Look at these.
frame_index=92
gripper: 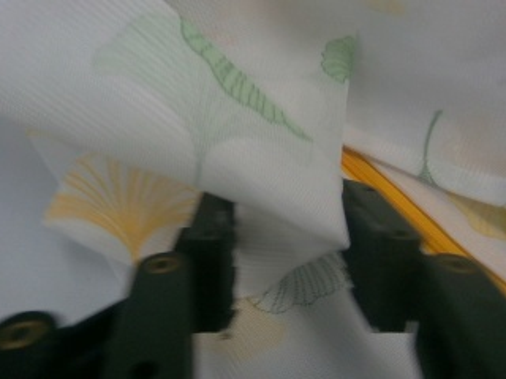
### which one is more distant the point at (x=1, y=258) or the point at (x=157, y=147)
The point at (x=1, y=258)

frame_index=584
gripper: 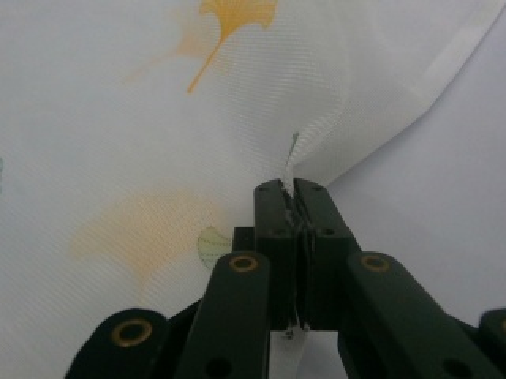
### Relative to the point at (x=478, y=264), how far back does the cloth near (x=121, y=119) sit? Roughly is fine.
~4cm

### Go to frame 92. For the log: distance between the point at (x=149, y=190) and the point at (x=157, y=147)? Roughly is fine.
~4cm

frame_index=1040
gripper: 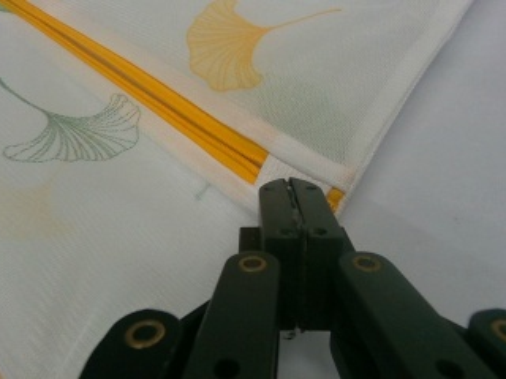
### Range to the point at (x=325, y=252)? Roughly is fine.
~7cm

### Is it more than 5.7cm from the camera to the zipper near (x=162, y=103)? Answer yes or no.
Yes

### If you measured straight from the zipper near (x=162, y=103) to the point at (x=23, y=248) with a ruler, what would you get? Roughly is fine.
~7cm

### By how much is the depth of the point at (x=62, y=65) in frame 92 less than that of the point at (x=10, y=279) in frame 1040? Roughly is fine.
4cm

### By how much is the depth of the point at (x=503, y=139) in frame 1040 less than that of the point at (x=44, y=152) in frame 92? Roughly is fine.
3cm

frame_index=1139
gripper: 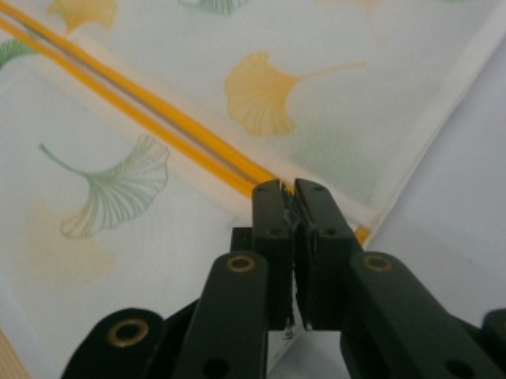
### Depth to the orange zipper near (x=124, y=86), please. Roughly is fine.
~18cm

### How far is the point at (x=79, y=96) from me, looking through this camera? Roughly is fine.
~19cm

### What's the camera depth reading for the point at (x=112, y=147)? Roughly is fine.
~16cm

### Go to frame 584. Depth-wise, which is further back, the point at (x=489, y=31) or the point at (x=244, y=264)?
The point at (x=489, y=31)

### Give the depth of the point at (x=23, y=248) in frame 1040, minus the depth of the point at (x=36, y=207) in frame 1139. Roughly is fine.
-4cm

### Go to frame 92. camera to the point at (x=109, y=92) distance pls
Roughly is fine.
~8cm

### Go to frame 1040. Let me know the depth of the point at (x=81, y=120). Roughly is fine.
~15cm

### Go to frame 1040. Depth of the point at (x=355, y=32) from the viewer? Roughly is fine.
~14cm

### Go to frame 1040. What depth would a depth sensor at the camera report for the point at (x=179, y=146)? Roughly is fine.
~12cm

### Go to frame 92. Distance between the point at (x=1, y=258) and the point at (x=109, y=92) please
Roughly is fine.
~9cm

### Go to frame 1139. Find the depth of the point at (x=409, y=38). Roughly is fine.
~16cm

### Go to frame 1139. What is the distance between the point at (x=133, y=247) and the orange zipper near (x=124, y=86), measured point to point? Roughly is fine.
~9cm

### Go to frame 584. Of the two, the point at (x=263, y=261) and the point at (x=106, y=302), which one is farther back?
The point at (x=106, y=302)

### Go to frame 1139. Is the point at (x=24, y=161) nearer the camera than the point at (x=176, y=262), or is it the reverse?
The point at (x=176, y=262)

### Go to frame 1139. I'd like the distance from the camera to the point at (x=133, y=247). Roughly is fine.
~14cm

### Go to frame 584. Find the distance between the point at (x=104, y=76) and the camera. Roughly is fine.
~17cm

